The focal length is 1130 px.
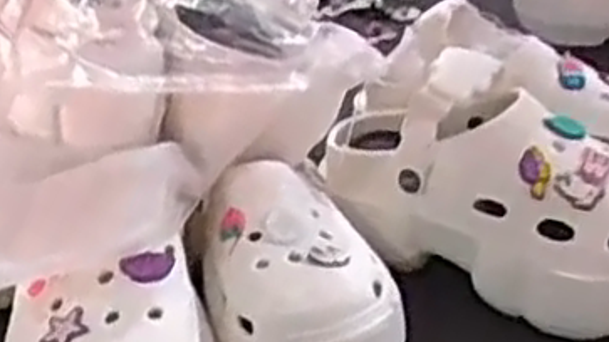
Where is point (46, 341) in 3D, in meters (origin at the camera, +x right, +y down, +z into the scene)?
(-0.130, 0.086, 0.567)

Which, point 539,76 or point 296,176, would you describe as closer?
point 296,176

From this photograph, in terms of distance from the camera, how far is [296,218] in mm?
640

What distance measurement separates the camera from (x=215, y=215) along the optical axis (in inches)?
26.06

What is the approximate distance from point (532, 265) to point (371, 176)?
0.114 m

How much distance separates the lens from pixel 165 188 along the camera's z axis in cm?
60.6

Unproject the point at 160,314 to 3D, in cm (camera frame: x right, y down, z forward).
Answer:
(-7.2, 7.2, 56.6)

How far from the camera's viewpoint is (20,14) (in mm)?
619

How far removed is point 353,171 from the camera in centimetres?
71.3

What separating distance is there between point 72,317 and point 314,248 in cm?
13.8

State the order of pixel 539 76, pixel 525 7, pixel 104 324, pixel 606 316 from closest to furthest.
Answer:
pixel 104 324 → pixel 606 316 → pixel 539 76 → pixel 525 7

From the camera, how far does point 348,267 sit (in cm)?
61.4

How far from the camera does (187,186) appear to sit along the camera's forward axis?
2.067 feet

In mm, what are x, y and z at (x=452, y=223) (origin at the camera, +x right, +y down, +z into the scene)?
(90, 32, 684)

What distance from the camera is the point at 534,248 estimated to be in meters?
0.659

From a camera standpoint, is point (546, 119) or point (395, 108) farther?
point (395, 108)

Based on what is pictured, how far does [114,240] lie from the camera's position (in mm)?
583

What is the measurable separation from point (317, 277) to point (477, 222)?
0.412 ft

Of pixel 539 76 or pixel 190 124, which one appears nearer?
pixel 190 124

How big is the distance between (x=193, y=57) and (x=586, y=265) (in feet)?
0.836

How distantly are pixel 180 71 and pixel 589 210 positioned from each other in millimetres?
254

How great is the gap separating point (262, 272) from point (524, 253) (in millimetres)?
163

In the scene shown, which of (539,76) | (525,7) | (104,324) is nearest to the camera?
(104,324)
